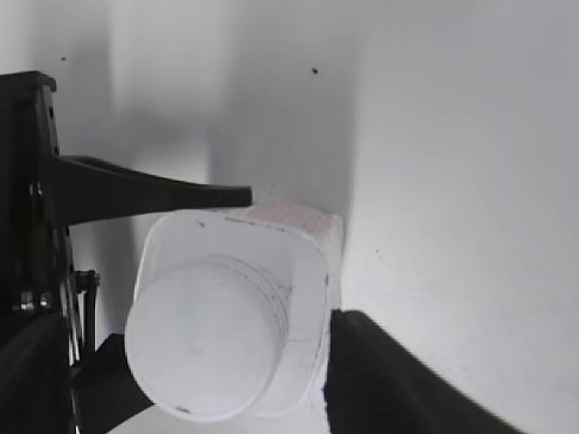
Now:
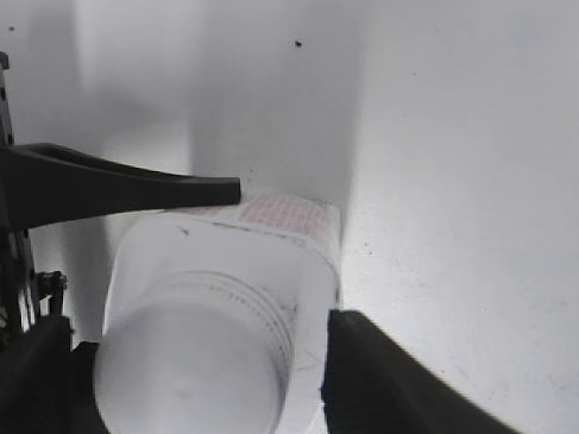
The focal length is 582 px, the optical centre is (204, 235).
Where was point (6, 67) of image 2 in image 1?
[54, 90]
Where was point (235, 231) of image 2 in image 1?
[243, 224]
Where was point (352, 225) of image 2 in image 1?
[354, 232]
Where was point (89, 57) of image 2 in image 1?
[123, 82]
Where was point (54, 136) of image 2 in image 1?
[89, 151]
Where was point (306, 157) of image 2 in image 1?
[312, 171]
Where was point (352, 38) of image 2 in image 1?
[353, 66]
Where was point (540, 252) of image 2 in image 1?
[523, 258]
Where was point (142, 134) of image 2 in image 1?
[167, 150]
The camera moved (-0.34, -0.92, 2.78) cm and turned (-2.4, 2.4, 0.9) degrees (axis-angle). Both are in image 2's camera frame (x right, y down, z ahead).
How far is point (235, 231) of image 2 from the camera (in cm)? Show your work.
Match in image 1: (243, 224)
Lens distortion: small
Corrected for the turn = (243, 224) rotated by (2.4, -2.4, -0.9) degrees = (218, 199)
Disparity in y = 199 − 231 = -32 px
Pixels from centre = 199 − 235 = -36 px
Depth = (focal length × move down − pixels from centre × move ahead) / disparity = (582 × (-0.92) − (-36) × 2.78) / (-32) = (-535.44 − (-100.08)) / (-32) = -435.36 / (-32) = 13.6 cm
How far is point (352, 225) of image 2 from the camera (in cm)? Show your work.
Match in image 1: (354, 232)
Lens distortion: small
Corrected for the turn = (354, 232) rotated by (2.4, -2.4, -0.9) degrees = (328, 206)
Disparity in x = 328 − 352 = -24 px
Pixels from centre = 328 − 204 = 124 px
Depth = (focal length × move right − pixels from centre × move ahead) / disparity = (582 × (-0.34) − 124 × 2.78) / (-24) = (-197.88 − 344.72) / (-24) = -542.6 / (-24) = 22.6 cm
